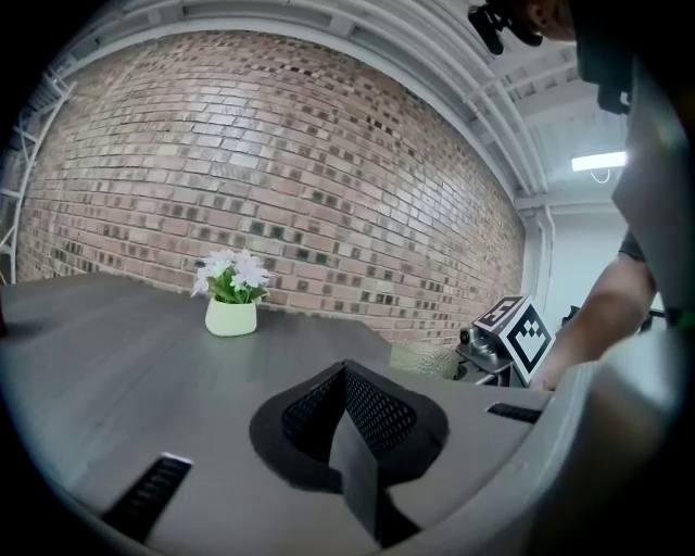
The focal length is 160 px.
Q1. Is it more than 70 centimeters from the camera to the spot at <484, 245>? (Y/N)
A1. Y

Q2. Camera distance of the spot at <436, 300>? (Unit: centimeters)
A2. I'd say 95.9 centimeters.

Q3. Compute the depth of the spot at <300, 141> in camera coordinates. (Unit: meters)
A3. Depth: 0.562 meters.

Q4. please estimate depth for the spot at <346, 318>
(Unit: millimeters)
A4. Looks like 726 millimeters.

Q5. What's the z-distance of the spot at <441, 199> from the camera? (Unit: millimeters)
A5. Close to 908 millimeters.

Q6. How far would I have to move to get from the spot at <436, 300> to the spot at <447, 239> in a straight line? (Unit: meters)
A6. Around 0.404 meters.

